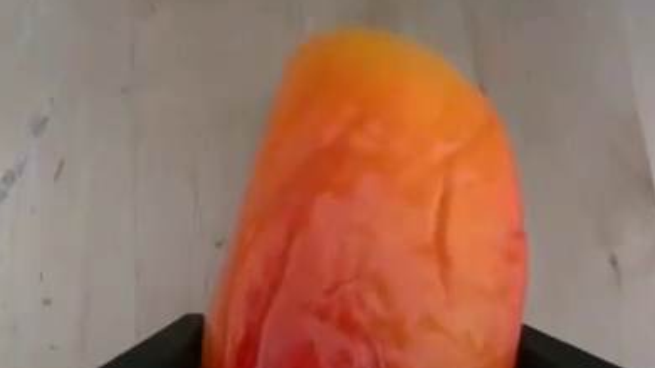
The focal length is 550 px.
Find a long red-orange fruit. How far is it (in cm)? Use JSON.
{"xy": [366, 313], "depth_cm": 8.0}
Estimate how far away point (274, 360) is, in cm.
8.1
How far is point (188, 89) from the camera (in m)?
0.143
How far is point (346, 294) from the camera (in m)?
0.081
